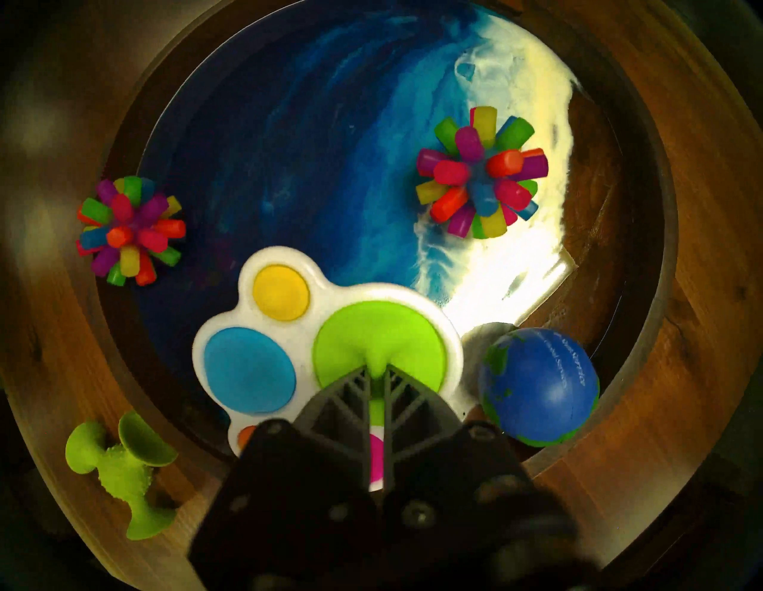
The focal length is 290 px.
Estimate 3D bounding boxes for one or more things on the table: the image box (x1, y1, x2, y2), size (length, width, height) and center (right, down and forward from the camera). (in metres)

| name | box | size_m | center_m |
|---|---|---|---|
| colorful spiky ball | [416, 106, 548, 239] | [0.068, 0.058, 0.072] | [0.054, -0.063, 0.163] |

